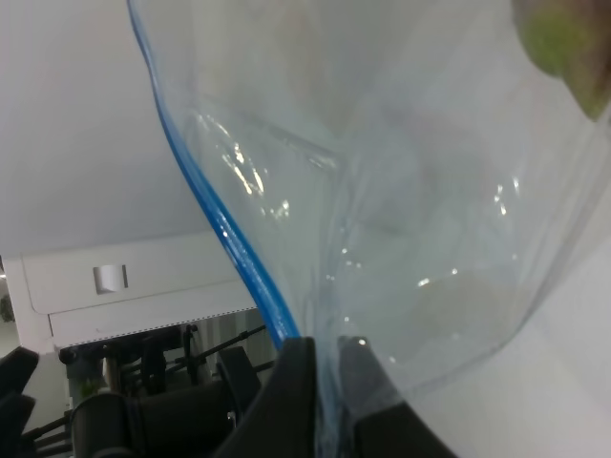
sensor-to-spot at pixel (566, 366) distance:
23 cm
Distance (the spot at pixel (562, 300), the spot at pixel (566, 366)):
3 cm
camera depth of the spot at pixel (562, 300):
23 cm
